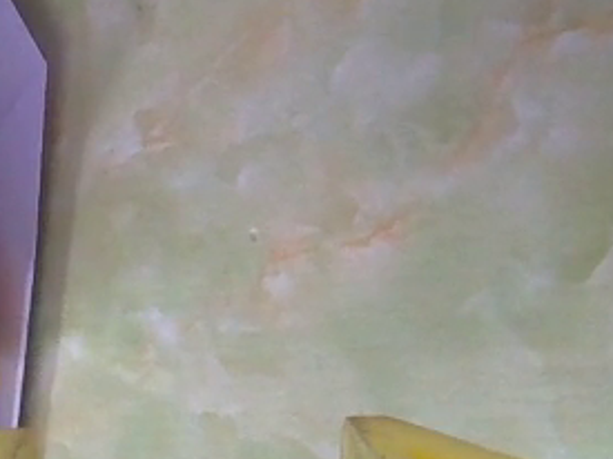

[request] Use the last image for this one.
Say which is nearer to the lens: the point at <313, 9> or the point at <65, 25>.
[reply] The point at <313, 9>
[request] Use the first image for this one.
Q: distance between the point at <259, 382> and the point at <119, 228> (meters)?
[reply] 0.044m
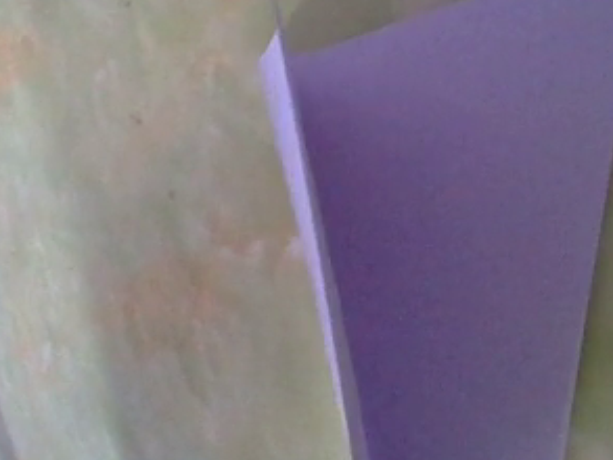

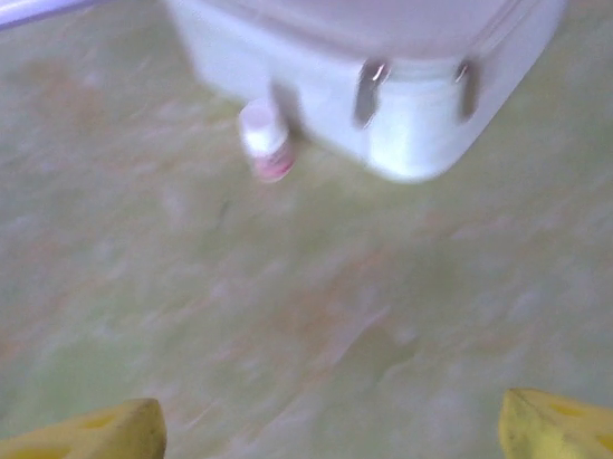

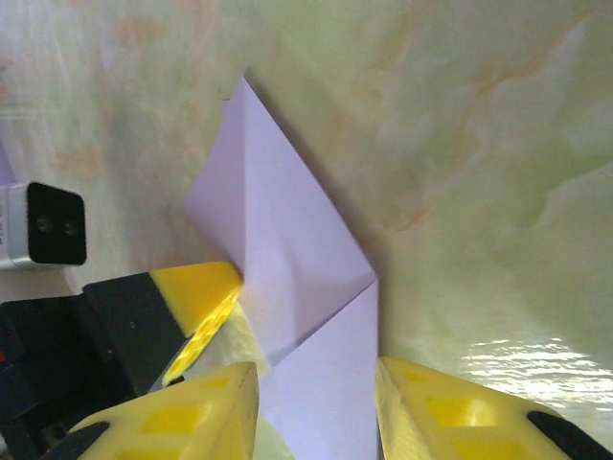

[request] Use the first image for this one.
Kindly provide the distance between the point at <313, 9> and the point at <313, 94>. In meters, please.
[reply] 0.015m
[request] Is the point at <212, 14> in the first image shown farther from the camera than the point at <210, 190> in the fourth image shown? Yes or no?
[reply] No
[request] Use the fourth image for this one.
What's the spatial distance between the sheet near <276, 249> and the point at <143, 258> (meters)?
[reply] 0.165m
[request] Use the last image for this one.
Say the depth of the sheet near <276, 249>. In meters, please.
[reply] 0.167m
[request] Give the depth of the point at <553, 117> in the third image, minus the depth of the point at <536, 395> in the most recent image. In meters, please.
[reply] 0.204m
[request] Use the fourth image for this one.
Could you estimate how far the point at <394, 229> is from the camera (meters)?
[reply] 0.122m
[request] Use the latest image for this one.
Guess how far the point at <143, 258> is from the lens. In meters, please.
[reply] 0.286m
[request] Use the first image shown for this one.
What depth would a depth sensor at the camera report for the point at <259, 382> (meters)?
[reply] 0.173m
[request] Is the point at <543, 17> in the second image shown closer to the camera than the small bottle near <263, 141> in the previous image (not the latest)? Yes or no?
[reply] Yes
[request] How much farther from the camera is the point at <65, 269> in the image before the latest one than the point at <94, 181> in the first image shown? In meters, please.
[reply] 0.121m
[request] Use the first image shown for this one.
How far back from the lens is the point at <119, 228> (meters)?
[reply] 0.186m
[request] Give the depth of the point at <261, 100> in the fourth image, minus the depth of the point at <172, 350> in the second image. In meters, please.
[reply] -0.089m
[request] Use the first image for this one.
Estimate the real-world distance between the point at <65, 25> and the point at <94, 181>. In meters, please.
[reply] 0.035m
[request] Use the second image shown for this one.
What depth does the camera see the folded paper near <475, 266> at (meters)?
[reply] 0.120m
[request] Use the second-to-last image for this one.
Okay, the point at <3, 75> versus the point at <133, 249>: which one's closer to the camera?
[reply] The point at <133, 249>
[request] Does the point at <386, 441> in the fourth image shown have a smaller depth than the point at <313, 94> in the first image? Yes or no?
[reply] Yes
